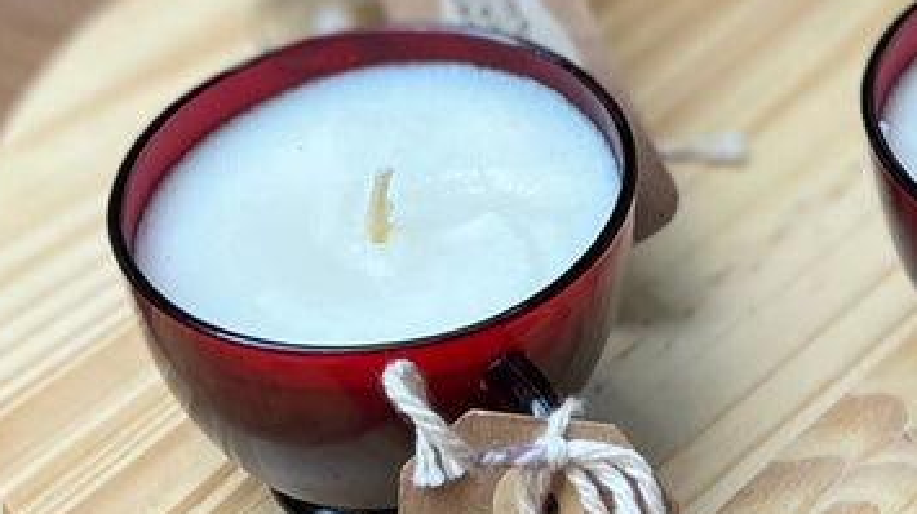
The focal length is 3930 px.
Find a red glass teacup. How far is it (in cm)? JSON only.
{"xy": [342, 388], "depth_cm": 60.1}
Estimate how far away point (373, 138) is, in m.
0.649
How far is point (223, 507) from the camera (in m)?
0.656
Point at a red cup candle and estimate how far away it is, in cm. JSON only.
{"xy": [370, 244], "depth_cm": 62.7}
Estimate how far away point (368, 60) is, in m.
0.662
